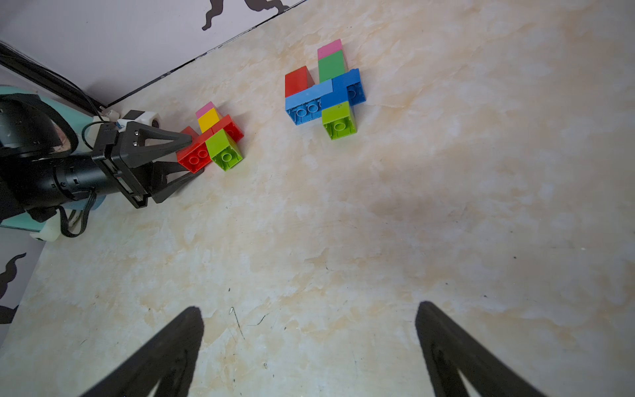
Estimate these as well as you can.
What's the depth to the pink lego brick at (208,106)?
approx. 35.7 cm
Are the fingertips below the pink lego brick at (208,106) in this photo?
yes
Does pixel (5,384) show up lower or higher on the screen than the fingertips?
lower
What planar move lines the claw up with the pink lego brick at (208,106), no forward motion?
left: 16.5 cm; up: 4.1 cm
